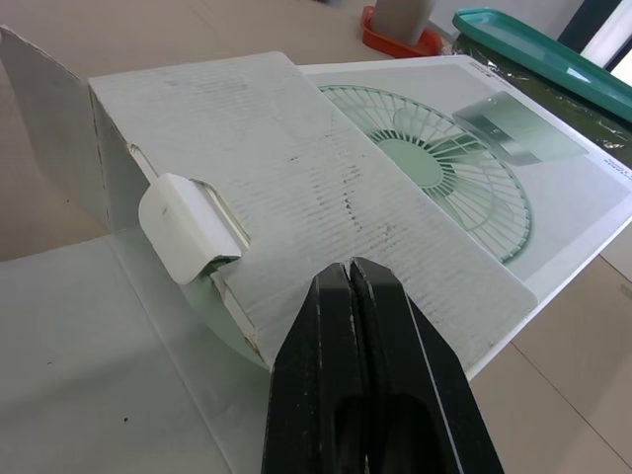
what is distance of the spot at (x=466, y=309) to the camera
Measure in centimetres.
That's 11.5 cm.

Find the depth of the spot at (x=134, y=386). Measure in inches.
Close to 5.6 in.

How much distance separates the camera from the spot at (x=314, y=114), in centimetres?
16.0 cm from the camera.

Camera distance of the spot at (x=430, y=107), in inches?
Close to 7.3 in.

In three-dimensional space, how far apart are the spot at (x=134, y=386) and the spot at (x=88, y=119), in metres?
About 0.102 m.

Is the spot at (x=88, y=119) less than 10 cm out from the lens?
No.

